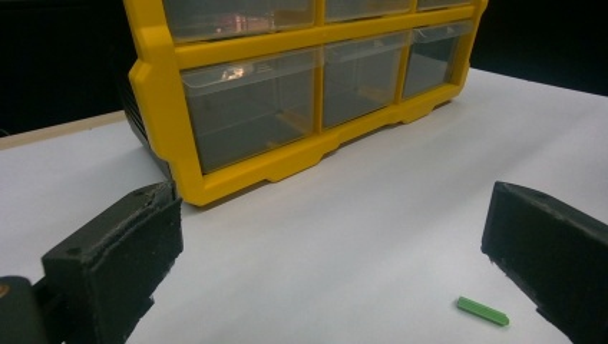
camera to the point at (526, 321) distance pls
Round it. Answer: Approximately 17 cm.
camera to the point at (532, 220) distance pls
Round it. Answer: Approximately 7 cm.
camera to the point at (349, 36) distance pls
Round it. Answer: Approximately 26 cm.
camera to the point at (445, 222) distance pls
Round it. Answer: Approximately 24 cm.
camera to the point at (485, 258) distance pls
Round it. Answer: Approximately 21 cm.
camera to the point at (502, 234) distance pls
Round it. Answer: Approximately 7 cm.
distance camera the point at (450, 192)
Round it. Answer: 27 cm.
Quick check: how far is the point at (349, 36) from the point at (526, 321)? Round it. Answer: Roughly 23 cm in a straight line.
